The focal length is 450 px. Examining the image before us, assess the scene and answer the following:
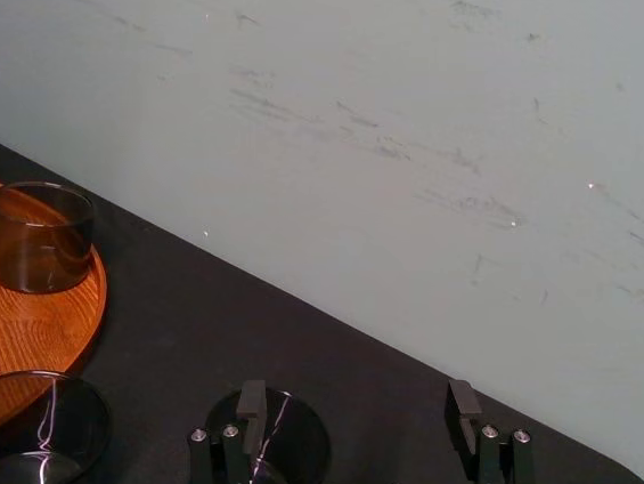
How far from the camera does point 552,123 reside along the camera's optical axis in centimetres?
33.6

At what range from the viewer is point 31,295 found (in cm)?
32.4

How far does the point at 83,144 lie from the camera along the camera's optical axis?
49.4 cm

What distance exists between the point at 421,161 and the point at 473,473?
0.28 metres

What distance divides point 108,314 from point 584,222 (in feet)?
1.24

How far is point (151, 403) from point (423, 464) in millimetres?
191

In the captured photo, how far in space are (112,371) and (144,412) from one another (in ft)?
0.13

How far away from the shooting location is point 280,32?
0.39 metres

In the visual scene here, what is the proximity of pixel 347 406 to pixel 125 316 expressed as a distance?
0.18m

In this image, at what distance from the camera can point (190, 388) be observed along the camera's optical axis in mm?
305

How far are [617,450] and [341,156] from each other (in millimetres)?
370

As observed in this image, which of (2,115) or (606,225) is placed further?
(2,115)

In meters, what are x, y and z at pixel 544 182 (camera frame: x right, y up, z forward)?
(0.177, 0.048, 0.350)

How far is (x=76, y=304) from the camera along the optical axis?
330 millimetres

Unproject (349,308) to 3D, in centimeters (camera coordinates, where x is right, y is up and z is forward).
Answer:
(2.7, -6.6, 44.3)

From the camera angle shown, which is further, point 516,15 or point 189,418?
point 516,15

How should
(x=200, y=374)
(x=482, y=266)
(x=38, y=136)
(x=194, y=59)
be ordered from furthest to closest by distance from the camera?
(x=38, y=136)
(x=194, y=59)
(x=482, y=266)
(x=200, y=374)

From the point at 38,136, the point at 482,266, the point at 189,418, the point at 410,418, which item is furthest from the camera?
the point at 38,136

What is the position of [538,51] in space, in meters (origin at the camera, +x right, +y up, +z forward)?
(0.159, 0.139, 0.325)

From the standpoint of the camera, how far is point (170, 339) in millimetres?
340

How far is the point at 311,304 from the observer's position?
0.46m

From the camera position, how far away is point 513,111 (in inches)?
13.50

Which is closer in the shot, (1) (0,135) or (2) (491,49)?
(2) (491,49)
